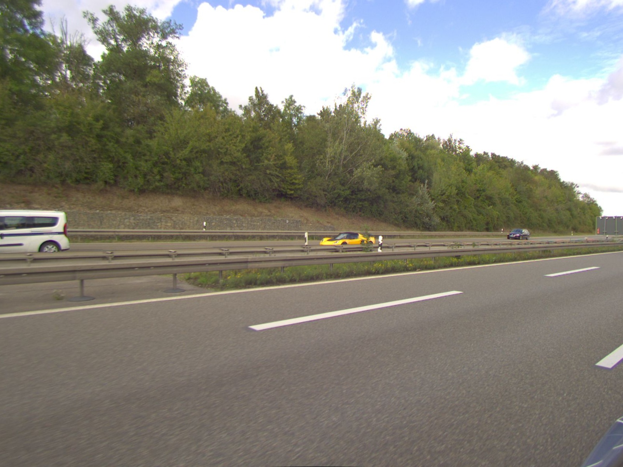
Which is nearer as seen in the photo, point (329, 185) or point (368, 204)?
point (329, 185)

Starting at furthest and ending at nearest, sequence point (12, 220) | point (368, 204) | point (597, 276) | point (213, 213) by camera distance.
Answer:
point (368, 204) → point (213, 213) → point (12, 220) → point (597, 276)

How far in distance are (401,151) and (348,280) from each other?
43.7 metres

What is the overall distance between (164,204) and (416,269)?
64.8 feet

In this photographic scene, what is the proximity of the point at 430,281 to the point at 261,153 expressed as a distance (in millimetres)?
26616

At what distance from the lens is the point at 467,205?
200 ft

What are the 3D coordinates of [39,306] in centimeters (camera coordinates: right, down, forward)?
(-517, 134, 747)

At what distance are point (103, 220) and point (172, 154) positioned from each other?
7.12 metres

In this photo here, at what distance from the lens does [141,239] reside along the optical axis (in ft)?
84.4

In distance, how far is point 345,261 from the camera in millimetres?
12733

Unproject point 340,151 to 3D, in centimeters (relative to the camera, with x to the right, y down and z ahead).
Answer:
(349, -928, 4561)

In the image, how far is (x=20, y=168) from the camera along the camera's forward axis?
24351 mm

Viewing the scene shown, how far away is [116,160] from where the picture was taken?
27336mm

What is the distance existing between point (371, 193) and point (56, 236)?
105 feet

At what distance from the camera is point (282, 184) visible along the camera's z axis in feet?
116

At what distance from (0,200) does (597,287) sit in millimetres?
27626

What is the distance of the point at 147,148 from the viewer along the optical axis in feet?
95.6

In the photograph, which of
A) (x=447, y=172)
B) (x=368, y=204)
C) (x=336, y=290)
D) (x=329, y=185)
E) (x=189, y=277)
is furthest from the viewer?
(x=447, y=172)

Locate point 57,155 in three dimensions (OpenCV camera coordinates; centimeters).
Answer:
(-1593, -472, 2453)

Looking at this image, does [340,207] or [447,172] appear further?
[447,172]

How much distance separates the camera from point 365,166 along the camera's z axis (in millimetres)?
39324

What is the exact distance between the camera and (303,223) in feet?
113
